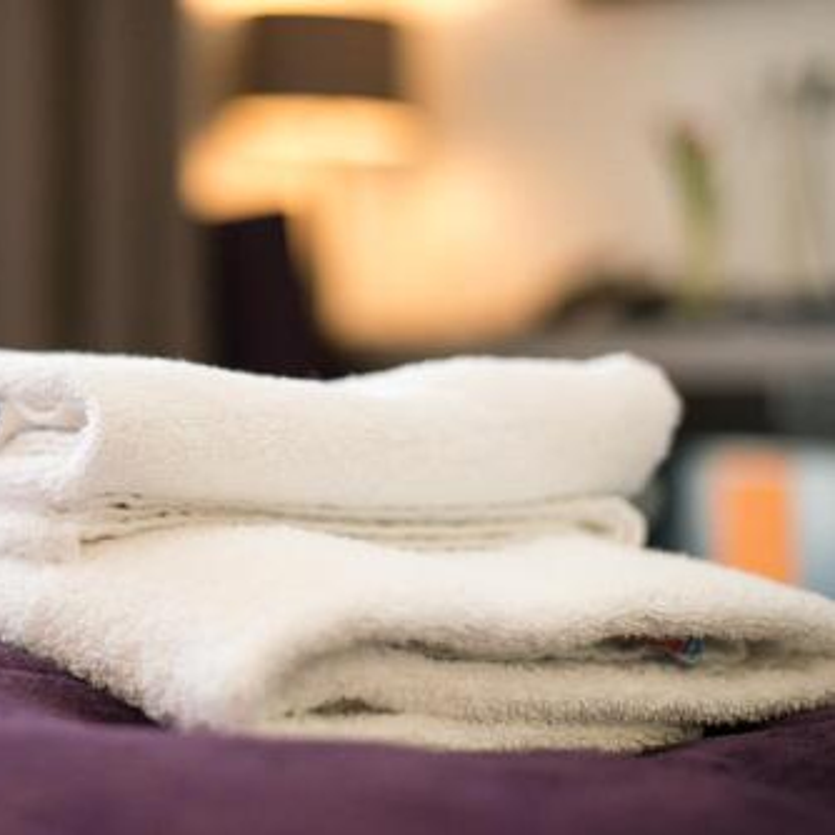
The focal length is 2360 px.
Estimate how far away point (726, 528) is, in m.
3.813
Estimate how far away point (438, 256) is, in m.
5.268
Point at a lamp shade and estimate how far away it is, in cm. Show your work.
Pixel: (321, 56)
Edge pixels: (243, 53), (396, 61)
Apparent span = sqrt((396 - 243)**2 + (61 - 53)**2) = 153 px
True span ~ 31.0 cm
Distance from the camera = focal length * true span / apparent span = 2360 * 31.0 / 153 = 478.2 cm
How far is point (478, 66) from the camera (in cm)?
515.0
